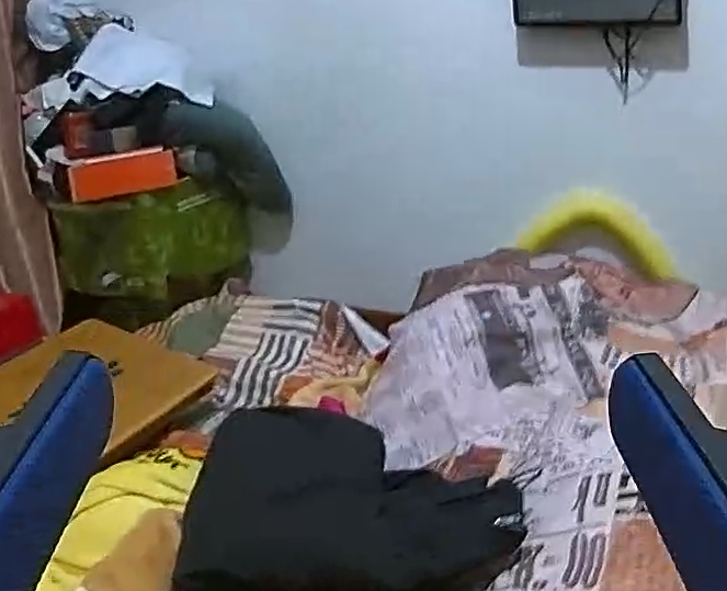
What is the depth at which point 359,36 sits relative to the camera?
1.671 meters

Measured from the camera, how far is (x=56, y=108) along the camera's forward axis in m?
1.737

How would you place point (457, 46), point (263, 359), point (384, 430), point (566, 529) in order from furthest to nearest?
point (457, 46)
point (263, 359)
point (384, 430)
point (566, 529)

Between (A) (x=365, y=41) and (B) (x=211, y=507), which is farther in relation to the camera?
(A) (x=365, y=41)

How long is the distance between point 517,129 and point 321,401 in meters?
0.993

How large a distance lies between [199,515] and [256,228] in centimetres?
153.2

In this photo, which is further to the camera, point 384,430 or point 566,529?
point 384,430

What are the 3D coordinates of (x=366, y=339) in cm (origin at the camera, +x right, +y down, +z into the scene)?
(0.6, 7.9, 120.9)

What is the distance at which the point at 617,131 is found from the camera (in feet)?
4.851

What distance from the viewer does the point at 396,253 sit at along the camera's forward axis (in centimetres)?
187.4

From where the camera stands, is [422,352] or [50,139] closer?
[422,352]

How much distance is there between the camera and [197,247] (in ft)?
5.906

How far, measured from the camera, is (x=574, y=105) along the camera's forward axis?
150.2cm

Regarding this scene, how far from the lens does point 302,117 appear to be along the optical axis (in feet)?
6.020

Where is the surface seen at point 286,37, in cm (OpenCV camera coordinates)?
(-21.5, -71.0, 176.4)

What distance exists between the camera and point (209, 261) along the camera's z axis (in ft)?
6.077

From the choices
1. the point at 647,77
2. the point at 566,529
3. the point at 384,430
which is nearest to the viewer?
the point at 566,529

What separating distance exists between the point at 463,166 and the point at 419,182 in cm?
13.2

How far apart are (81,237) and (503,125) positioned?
1157 millimetres

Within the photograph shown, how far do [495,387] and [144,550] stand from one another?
43.7cm

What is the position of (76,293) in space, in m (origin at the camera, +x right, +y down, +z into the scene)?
(-0.834, 0.014, 1.846)

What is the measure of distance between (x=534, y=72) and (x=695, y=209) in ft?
1.686

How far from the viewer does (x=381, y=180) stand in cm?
180.4
